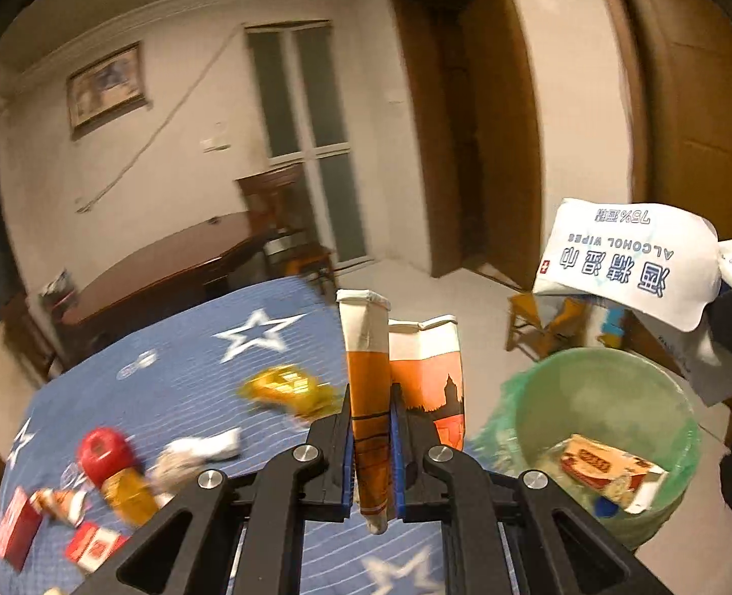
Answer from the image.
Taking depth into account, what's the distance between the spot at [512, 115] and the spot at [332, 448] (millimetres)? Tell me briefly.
roughly 1912 mm
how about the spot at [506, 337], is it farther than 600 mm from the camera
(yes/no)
Yes
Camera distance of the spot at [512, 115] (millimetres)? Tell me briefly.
Somewhere near 1411 mm.
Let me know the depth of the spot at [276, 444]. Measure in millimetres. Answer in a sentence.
The camera is 288 mm from the spot at [276, 444].
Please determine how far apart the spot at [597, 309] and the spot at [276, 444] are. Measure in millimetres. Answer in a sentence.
It comes to 1308 mm.
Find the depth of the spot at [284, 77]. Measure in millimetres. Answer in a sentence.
The camera is 1776 mm from the spot at [284, 77].
